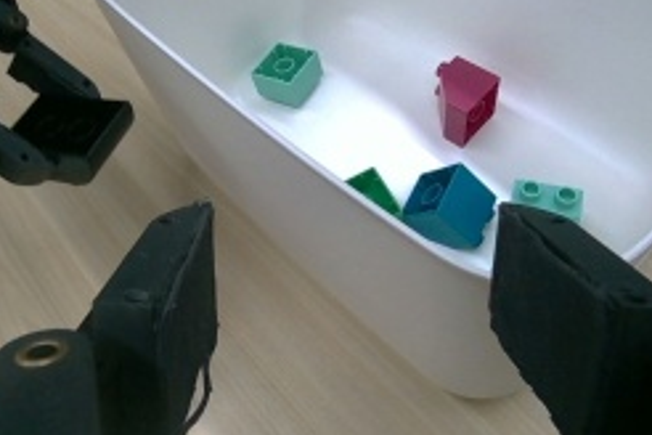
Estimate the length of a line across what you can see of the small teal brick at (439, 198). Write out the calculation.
True size ≈ 4.3 cm
Endpoints: (413, 185), (487, 222)
Size in pixels = √((487 − 413)² + (222 − 185)²) = 83 px
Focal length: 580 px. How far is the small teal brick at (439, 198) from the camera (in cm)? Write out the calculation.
Depth = focal length × true size ÷ size in pixels = 580 × 4.3 ÷ 83 = 30.0 cm
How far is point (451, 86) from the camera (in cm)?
31.6
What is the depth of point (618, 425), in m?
0.071
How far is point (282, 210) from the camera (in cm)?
23.2
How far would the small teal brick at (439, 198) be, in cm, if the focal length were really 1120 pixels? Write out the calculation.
Depth = focal length × true size ÷ size in pixels = 1120 × 4.3 ÷ 83 = 58.0 cm
